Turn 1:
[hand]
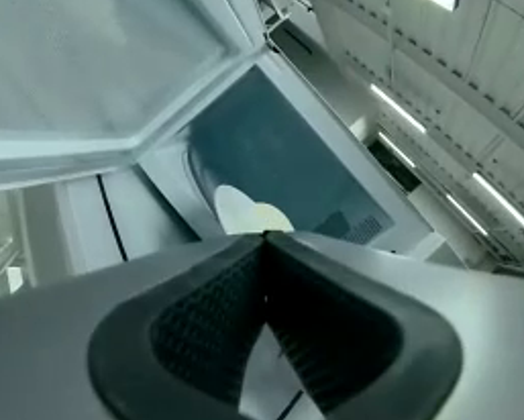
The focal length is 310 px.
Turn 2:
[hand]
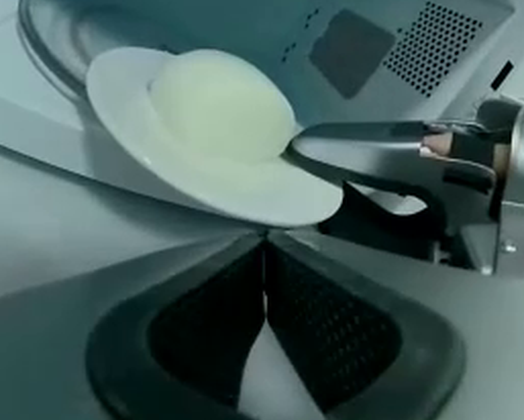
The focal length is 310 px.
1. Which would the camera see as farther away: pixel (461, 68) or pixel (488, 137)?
The farther one is pixel (461, 68).
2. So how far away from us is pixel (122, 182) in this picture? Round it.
I'd say 15 centimeters.
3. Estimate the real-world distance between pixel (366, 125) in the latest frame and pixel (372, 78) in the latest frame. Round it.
It comes to 10 centimeters.
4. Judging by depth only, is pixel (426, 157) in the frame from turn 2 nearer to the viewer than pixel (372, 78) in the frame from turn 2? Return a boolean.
True
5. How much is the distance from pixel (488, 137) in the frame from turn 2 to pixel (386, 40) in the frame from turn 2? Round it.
That's roughly 14 centimeters.
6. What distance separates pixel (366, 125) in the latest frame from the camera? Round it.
Its depth is about 16 centimeters.
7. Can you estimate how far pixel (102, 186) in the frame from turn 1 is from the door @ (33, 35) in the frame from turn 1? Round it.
Straight line: 25 centimeters.
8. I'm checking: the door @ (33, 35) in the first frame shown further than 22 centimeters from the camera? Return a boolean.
False
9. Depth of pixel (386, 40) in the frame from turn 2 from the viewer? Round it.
Depth: 22 centimeters.
